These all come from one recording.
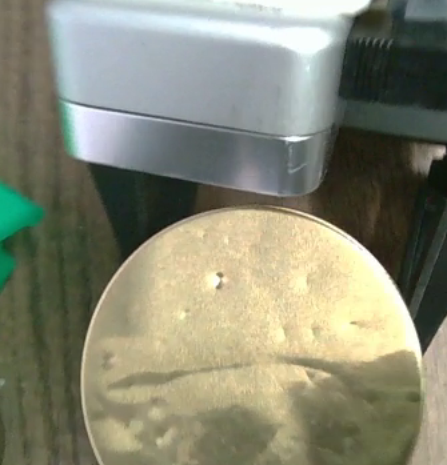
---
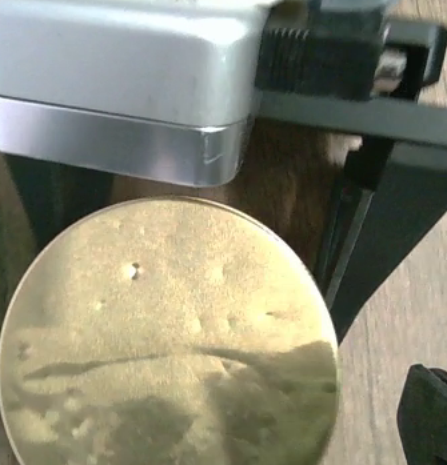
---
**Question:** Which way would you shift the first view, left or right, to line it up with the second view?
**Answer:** left

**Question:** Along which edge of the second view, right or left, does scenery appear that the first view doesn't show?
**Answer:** right

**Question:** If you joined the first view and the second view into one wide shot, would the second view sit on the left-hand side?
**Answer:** no

